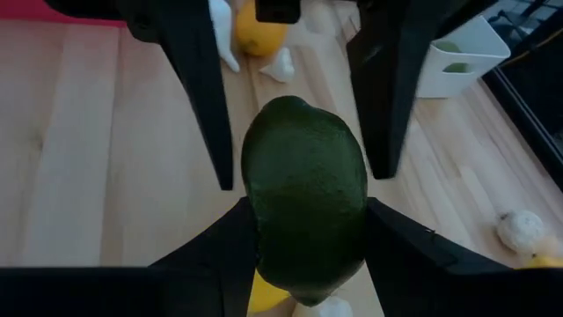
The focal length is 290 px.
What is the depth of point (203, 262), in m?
0.060
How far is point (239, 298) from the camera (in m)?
0.077
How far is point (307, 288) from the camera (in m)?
0.095
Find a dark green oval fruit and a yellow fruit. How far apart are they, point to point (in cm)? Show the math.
Dark green oval fruit: at (303, 167), depth ≈ 8.9 cm
Yellow fruit: at (260, 36), depth ≈ 30.9 cm
Offset across the image ≈ 14.0 cm
Depth offset = 30.9 - 8.9 = 22.0 cm
Total distance = √(offset across the image² + depth offset²) = √(14.0² + 22.0²) = 26.1 cm
